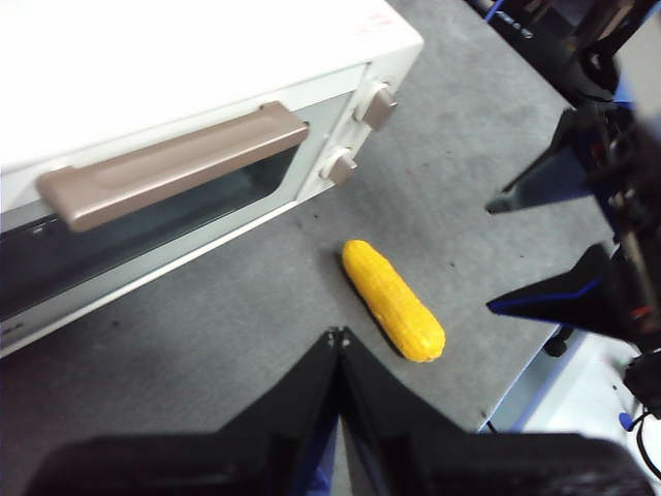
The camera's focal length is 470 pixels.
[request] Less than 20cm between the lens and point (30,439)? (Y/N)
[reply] N
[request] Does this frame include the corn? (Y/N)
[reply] Y
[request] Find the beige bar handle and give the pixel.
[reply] (175,166)
